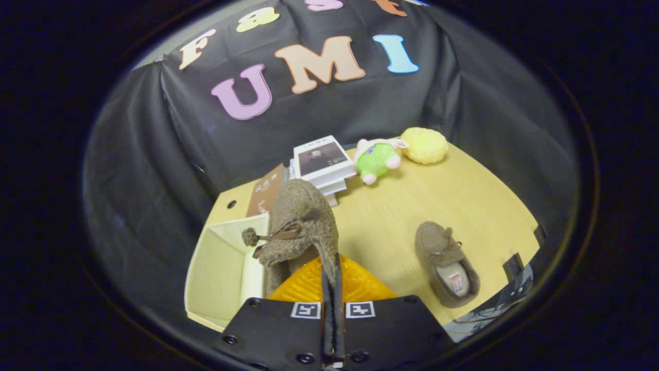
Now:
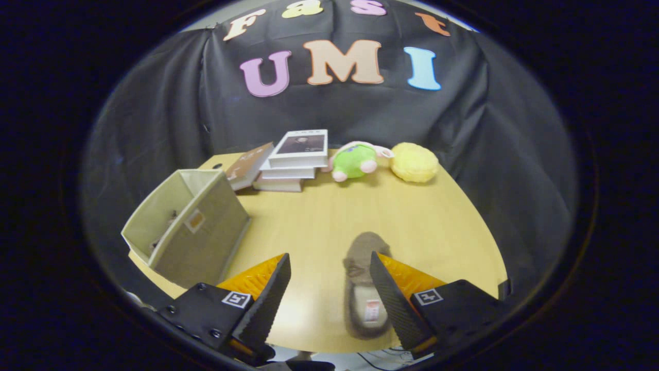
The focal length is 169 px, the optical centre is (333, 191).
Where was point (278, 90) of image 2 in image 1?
[263, 107]
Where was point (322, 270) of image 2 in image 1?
[399, 269]
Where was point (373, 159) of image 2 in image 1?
[395, 154]
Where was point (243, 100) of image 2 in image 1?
[227, 127]
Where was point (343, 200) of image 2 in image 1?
[382, 200]
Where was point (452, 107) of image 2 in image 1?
[433, 84]
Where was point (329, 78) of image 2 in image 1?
[313, 83]
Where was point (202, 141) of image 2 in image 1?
[201, 182]
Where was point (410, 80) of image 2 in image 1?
[389, 67]
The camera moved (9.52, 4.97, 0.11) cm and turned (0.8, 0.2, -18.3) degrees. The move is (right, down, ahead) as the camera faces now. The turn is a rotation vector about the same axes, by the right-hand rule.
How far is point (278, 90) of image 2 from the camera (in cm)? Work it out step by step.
Same point in image 1: (263, 107)
Lens distortion: too large to triangulate
Depth by eye ≈ 68.0 cm
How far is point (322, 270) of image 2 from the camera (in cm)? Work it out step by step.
Same point in image 1: (399, 269)
Lens distortion: too large to triangulate
Depth by eye ≈ 30.6 cm
